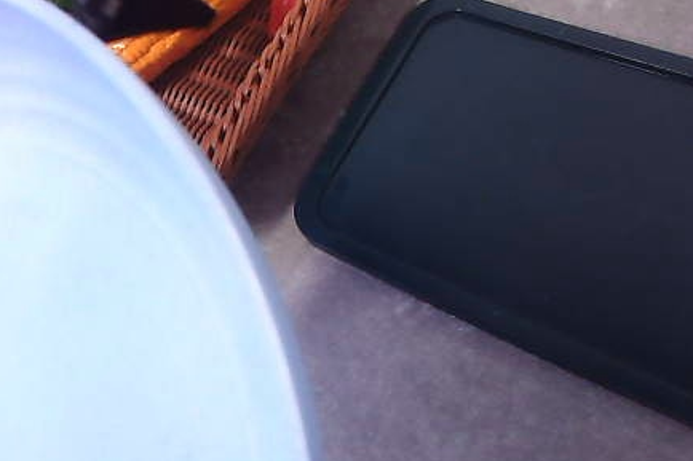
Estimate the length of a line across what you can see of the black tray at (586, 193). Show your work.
True size ≈ 16.5 cm
Edges: (540, 354), (678, 55)
Apparent size = √((678 − 540)² + (354 − 55)²) = 329 px
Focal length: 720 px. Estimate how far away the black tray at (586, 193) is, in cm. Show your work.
Depth = focal length × true size ÷ apparent size = 720 × 16.5 ÷ 329 = 36.1 cm
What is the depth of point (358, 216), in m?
0.386
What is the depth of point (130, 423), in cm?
15.6
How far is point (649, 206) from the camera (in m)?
0.338
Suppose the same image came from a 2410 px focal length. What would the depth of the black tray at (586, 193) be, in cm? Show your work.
Depth = focal length × true size ÷ apparent size = 2410 × 16.5 ÷ 329 = 120.9 cm
